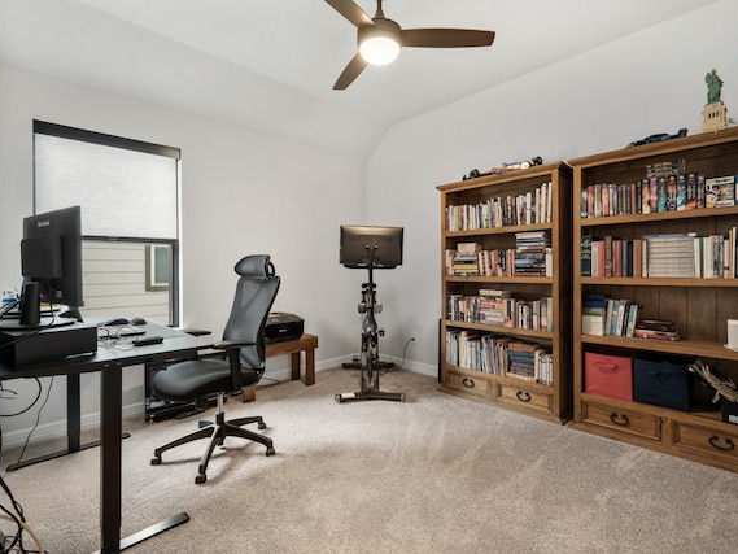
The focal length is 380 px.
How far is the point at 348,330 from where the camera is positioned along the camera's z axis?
14.9 ft

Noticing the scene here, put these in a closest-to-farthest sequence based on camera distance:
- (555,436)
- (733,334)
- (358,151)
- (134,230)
(733,334) < (555,436) < (134,230) < (358,151)

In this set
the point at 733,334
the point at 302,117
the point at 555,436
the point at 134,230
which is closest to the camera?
the point at 733,334

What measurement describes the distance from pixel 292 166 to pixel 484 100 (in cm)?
203

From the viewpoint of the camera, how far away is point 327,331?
433 centimetres

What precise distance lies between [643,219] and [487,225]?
114cm

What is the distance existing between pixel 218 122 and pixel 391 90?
1621 mm

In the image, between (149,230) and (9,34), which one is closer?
(9,34)

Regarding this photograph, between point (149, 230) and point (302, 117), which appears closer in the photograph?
point (149, 230)

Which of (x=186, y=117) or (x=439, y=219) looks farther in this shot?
(x=439, y=219)

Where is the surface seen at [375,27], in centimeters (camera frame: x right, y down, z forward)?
(4, -127, 193)

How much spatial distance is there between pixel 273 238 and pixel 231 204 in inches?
20.4

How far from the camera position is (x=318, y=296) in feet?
14.0

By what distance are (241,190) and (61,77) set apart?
1442 mm

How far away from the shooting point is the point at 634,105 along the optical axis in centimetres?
269

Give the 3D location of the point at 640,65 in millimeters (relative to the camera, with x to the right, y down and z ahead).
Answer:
(1959, -1526, 2662)

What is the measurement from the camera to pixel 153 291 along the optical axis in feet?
11.2

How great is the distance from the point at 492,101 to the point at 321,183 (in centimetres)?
196

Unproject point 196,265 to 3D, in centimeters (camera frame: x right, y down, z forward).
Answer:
(-152, -10, 339)

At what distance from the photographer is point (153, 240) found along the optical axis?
3.22 metres

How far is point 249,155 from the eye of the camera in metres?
3.71

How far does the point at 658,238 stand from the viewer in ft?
7.81

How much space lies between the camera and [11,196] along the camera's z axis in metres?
2.54
